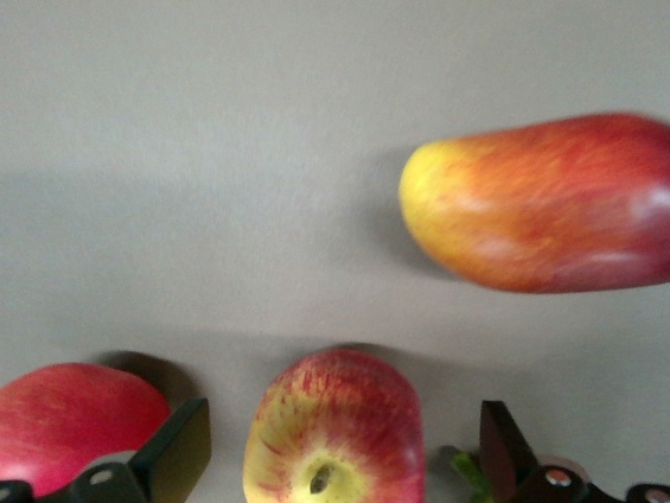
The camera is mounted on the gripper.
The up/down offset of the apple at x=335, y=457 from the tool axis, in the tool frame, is 0.7 cm down.
